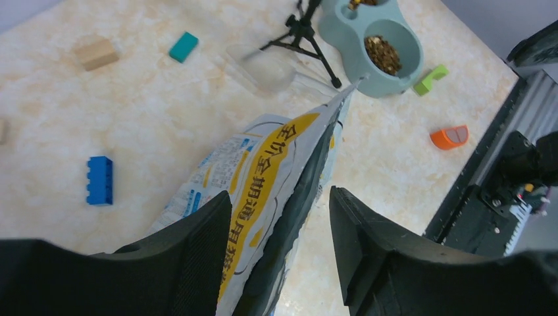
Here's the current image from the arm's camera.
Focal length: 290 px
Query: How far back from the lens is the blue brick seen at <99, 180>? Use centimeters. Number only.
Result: 37.1
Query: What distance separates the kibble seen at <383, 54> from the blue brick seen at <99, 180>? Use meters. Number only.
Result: 0.532
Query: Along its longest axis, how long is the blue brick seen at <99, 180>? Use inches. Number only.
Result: 2.6
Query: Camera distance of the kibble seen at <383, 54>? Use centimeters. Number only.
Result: 55.9
